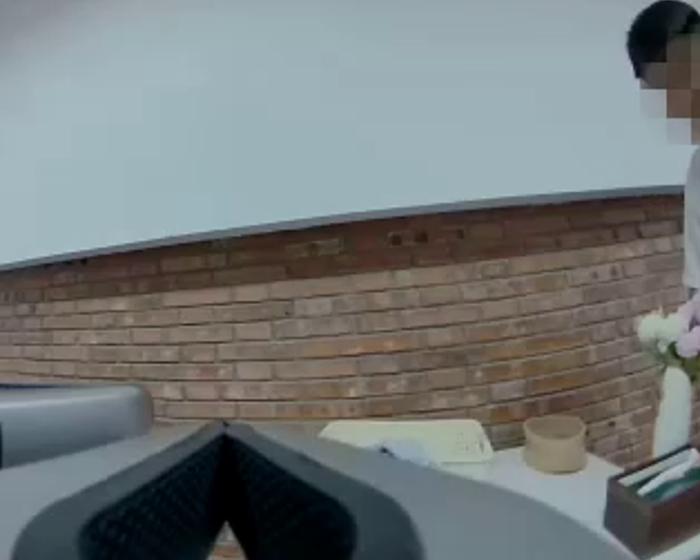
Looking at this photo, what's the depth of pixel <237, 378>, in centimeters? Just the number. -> 91.7
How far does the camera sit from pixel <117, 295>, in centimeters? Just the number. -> 91.9
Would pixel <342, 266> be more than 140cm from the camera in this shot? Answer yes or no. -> no
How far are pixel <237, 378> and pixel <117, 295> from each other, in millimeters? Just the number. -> 492
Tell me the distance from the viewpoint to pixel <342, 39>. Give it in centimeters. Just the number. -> 91.4
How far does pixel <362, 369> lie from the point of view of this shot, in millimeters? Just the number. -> 944
